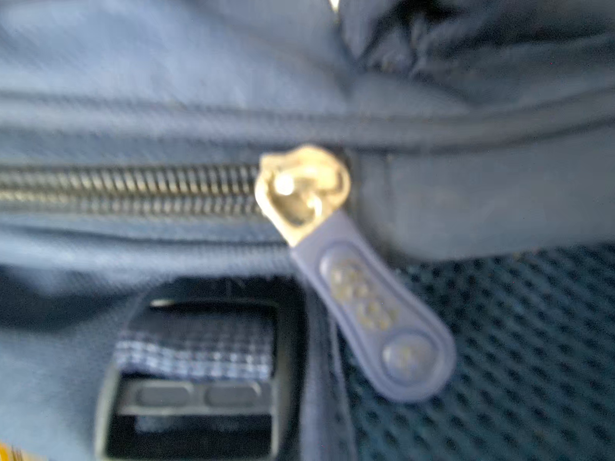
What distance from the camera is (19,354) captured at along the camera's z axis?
6.0 cm

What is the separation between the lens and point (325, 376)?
0.069m

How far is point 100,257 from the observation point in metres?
0.058

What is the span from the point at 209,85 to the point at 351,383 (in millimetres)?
74

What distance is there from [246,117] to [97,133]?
0.033 m

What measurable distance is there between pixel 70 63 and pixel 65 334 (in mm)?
59

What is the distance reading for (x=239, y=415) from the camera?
0.065 m

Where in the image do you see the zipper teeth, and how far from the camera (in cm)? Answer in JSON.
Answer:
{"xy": [100, 187], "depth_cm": 5.5}

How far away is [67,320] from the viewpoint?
6.2 centimetres

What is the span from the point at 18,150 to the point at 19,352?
46 millimetres

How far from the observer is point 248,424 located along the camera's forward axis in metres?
0.063

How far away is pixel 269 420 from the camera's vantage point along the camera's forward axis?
0.214 ft

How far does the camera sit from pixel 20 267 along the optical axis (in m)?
0.060

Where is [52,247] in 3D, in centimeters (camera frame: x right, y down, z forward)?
(-5.9, 0.4, 5.7)

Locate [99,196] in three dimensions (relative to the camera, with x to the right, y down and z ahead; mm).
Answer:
(-46, -7, 55)

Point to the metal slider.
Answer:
[300,187]
